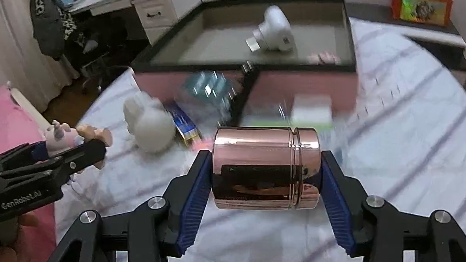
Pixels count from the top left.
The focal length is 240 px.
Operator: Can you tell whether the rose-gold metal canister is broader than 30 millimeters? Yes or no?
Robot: yes
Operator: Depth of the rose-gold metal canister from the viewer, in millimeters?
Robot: 102 millimeters
